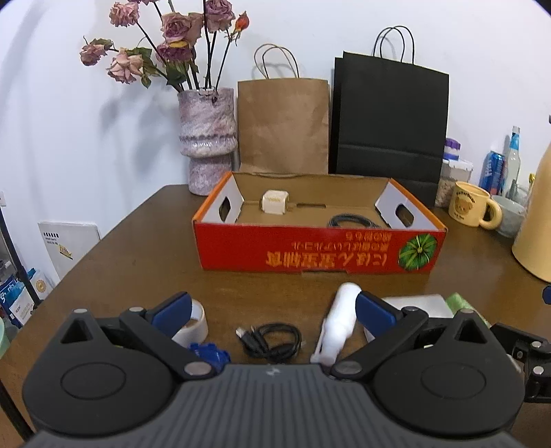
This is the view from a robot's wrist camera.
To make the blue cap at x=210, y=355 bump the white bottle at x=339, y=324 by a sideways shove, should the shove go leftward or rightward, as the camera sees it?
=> Rightward.
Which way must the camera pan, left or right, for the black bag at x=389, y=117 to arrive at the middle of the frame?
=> Right.
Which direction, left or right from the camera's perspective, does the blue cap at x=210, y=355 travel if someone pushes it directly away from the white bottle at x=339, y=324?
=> Left.
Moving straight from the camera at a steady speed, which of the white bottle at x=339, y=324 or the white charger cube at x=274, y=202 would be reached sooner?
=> The white bottle.
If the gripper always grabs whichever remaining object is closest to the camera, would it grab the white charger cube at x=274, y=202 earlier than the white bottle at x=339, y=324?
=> No.
